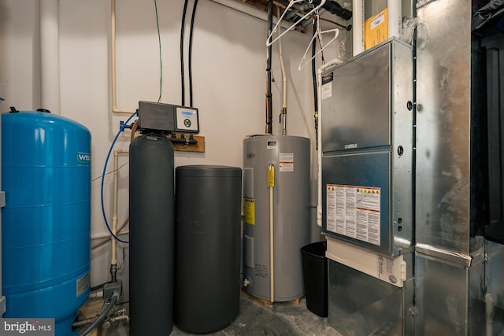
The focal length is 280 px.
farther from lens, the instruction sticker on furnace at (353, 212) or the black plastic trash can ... black plastic trash can
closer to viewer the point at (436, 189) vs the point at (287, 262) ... point at (436, 189)
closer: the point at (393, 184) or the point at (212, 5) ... point at (393, 184)
